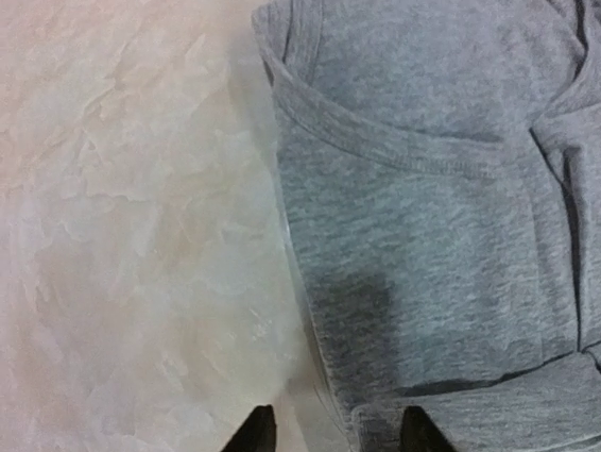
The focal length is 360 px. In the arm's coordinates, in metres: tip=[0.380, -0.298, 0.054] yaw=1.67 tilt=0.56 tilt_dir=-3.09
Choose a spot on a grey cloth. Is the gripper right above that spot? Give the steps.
Grey cloth: pixel (482, 223)
Going straight down, the gripper lands at: (335, 381)
Error right in the image ≈ 0.066 m
Error up in the image ≈ 0.065 m
Image right, in the arm's axes = (cos(yaw), sin(yaw)) = (cos(1.67), sin(1.67)) = (-0.099, 0.995)
Image up, in the arm's axes = (-sin(yaw), cos(yaw)) = (-0.995, -0.099)
Move = error right × image right + error up × image up = 0.066 × (-0.099, 0.995) + 0.065 × (-0.995, -0.099) = (-0.071, 0.059) m
Goal = tip + move = (0.380, -0.298) + (-0.071, 0.059) = (0.309, -0.239) m
Distance to move = √((-0.071)² + 0.059²) = 0.092 m
Lined up (within 0.02 m)? 0.092 ≥ 0.02, so no
